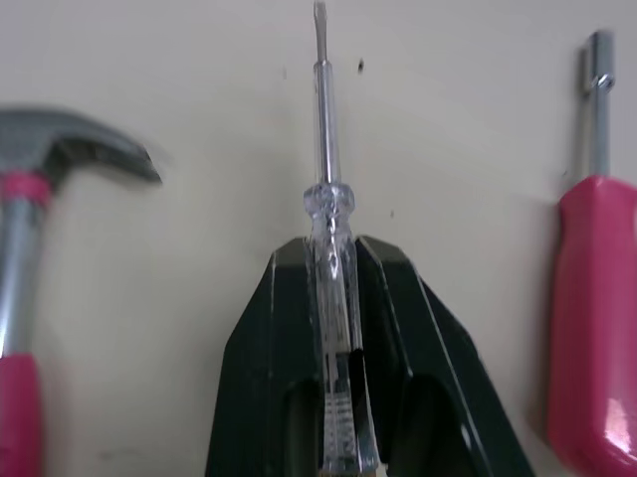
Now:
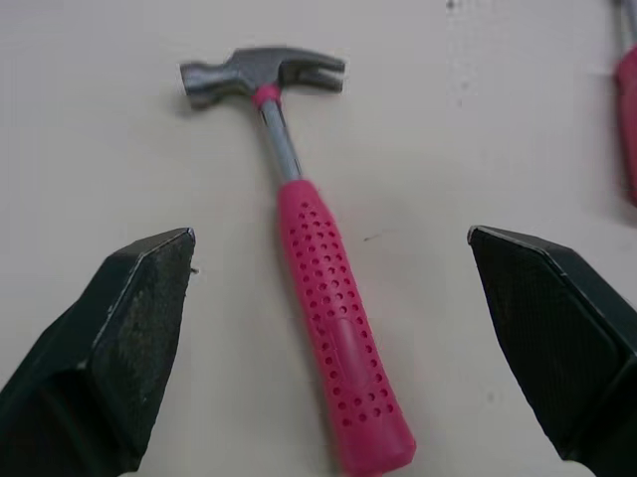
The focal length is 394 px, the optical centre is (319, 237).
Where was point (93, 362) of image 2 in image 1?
on the gripper
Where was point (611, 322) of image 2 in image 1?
on the gripper
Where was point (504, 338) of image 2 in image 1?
on the gripper
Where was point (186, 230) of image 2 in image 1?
out of view
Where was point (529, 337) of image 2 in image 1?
on the gripper
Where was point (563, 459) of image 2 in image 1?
on the gripper
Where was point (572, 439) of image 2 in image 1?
on the gripper
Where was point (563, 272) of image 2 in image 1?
on the gripper
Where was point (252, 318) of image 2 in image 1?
out of view
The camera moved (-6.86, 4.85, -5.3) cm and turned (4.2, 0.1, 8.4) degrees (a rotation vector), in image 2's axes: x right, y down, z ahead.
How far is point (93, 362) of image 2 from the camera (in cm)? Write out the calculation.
Same point in image 1: it moves with the camera, so can't triangulate
Estimated depth ≈ 5.4 cm
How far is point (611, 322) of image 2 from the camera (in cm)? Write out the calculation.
Same point in image 1: it moves with the camera, so can't triangulate
Estimated depth ≈ 5.7 cm
